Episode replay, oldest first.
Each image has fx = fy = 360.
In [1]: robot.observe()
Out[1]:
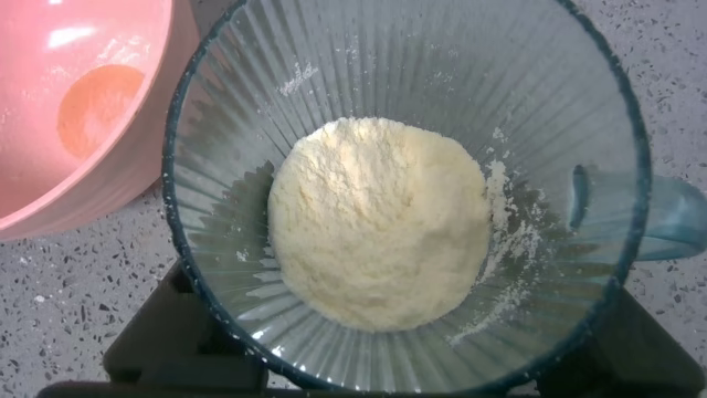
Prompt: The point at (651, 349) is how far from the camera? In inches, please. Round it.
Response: 3 in

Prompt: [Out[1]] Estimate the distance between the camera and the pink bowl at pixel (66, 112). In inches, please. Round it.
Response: 7 in

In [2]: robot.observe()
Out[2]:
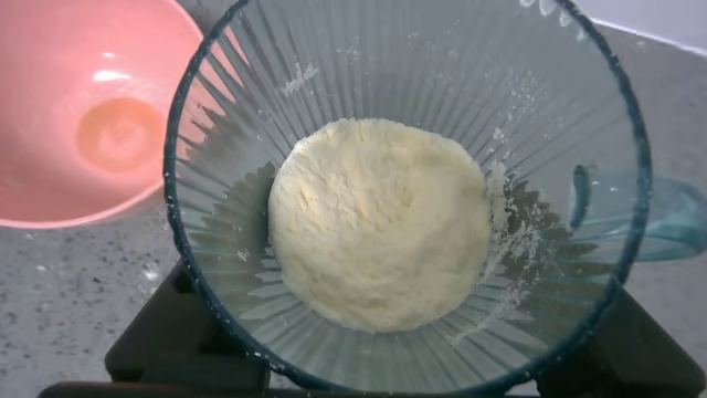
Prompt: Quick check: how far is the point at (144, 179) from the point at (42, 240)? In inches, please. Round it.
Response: 3 in

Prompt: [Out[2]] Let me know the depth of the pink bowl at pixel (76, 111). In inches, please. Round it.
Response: 9 in

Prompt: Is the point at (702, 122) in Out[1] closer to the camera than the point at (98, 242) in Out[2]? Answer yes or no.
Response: yes

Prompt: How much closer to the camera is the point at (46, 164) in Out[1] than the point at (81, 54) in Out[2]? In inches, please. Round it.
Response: 2 in

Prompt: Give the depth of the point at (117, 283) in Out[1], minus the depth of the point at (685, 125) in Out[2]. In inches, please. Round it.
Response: -7 in

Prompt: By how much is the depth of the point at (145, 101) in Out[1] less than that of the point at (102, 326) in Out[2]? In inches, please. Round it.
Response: 4 in

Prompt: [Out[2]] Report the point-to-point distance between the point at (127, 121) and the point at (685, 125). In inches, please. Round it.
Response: 19 in

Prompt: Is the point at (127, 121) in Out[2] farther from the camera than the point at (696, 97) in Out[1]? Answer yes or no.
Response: yes

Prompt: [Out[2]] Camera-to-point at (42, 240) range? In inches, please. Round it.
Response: 9 in

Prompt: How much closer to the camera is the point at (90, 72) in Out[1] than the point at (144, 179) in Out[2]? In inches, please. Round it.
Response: 2 in

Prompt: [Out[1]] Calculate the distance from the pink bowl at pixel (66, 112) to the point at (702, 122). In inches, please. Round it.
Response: 12 in

